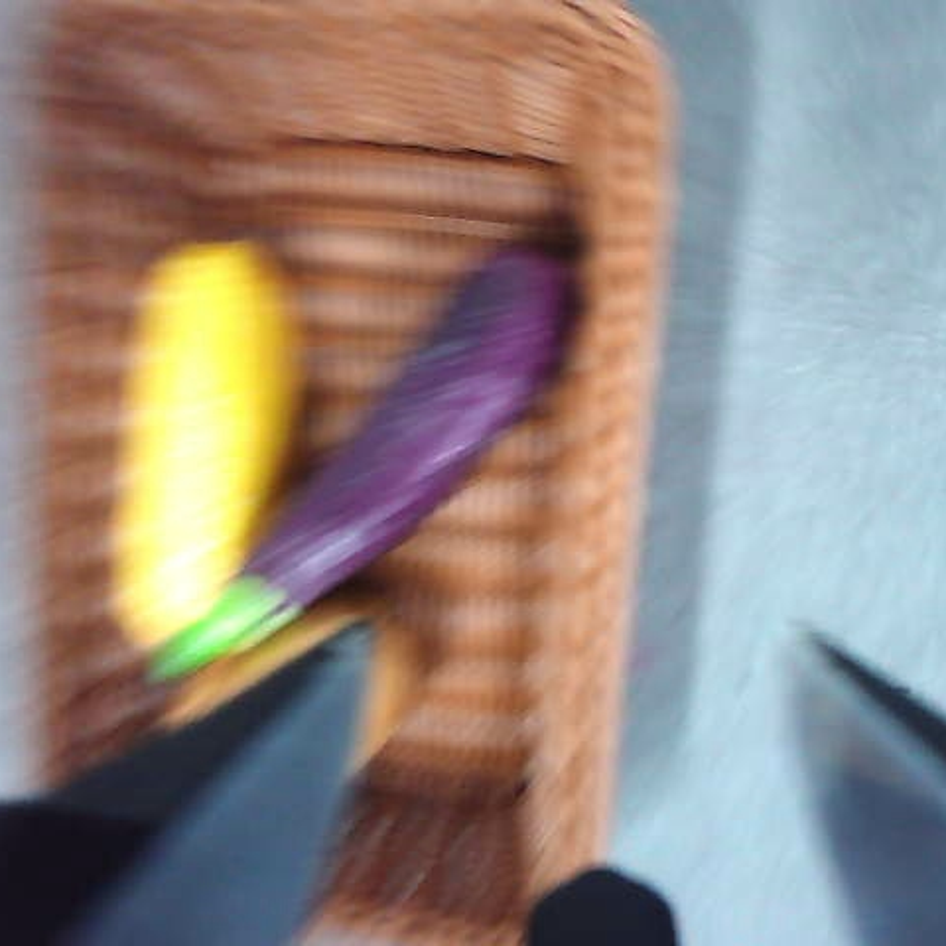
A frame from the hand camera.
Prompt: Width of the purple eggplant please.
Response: 3.1 cm

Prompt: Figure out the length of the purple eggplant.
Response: 14.6 cm

